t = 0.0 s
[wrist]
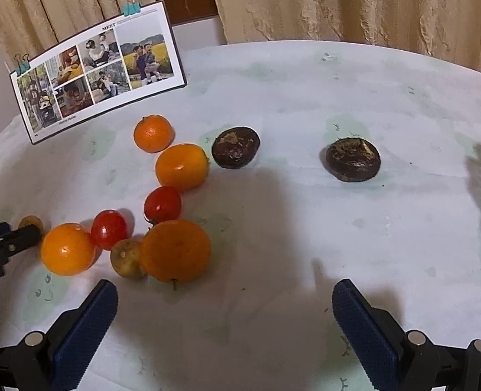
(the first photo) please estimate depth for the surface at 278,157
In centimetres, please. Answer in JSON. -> {"estimate_cm": 22.0}
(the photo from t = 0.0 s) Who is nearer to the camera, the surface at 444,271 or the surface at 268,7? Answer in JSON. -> {"estimate": "surface at 444,271"}
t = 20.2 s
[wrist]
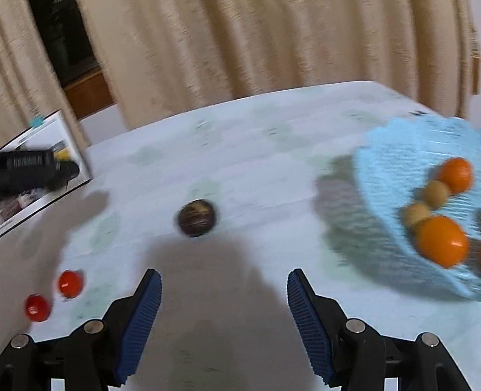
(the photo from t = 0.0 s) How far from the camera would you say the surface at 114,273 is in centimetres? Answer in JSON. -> {"estimate_cm": 16.2}
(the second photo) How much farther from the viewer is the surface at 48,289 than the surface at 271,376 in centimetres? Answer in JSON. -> {"estimate_cm": 9.3}
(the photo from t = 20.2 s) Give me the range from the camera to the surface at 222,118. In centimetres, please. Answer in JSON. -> {"estimate_cm": 46.7}
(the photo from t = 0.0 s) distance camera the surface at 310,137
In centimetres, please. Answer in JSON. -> {"estimate_cm": 23.2}
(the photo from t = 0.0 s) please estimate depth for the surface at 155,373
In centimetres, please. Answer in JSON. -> {"estimate_cm": 11.4}
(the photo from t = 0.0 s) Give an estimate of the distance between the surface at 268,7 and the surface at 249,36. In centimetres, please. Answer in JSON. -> {"estimate_cm": 9.6}
